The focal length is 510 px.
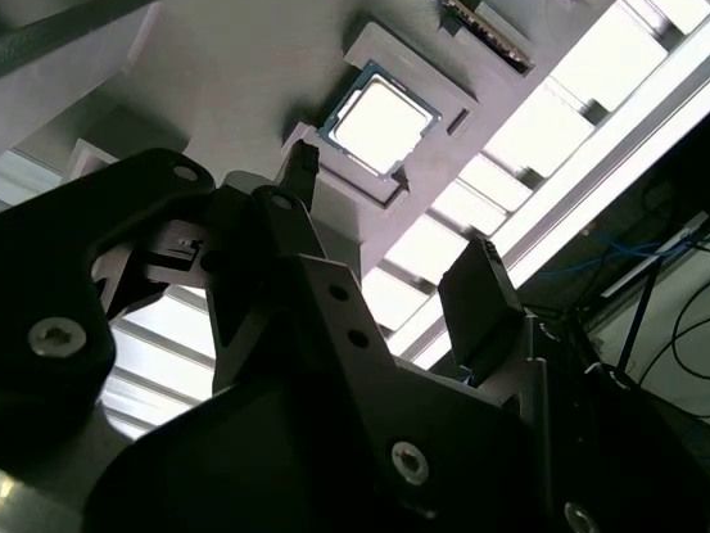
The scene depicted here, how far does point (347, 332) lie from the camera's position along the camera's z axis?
81mm

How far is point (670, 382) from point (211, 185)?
163.2cm

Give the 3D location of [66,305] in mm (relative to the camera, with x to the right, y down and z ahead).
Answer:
(-39, 5, 68)

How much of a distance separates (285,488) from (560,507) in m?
0.036

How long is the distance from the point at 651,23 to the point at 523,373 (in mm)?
180

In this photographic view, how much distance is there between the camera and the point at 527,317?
12.4 cm

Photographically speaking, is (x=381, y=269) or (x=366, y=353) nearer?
(x=366, y=353)

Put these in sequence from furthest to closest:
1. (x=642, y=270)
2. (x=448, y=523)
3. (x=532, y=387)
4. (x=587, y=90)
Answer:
1. (x=642, y=270)
2. (x=587, y=90)
3. (x=532, y=387)
4. (x=448, y=523)

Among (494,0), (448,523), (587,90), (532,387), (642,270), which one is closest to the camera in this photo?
(448,523)

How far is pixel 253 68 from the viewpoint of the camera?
20.3cm

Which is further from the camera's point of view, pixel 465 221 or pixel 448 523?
pixel 465 221

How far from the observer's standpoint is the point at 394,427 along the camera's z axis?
69mm

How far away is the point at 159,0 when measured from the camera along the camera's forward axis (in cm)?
18.8

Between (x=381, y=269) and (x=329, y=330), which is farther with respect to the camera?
(x=381, y=269)

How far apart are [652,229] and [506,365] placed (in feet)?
4.494

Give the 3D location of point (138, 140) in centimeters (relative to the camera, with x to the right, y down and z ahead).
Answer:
(-8.8, -5.1, 20.4)

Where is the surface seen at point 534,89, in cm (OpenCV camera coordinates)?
(7.5, -7.4, 21.0)

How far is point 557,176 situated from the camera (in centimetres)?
24.4

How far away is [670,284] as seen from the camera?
1.204 meters

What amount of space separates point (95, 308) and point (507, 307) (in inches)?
3.67

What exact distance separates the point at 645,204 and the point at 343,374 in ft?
4.513

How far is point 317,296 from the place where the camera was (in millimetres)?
85

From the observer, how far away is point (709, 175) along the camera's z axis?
0.991 meters
